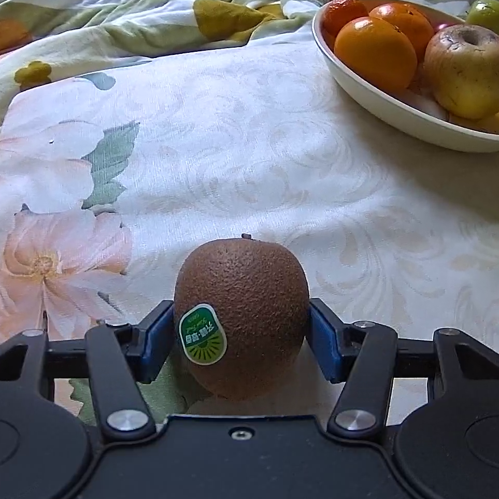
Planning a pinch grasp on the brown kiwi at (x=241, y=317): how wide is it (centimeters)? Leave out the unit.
4.6
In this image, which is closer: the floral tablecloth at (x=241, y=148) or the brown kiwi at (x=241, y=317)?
brown kiwi
